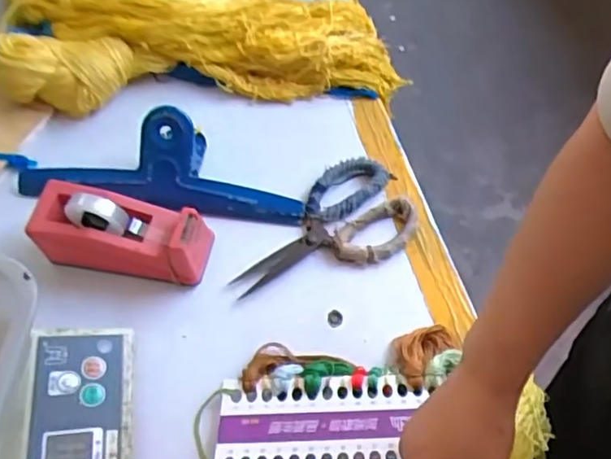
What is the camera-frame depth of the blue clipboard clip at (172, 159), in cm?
59.3
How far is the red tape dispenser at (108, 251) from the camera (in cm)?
54.7
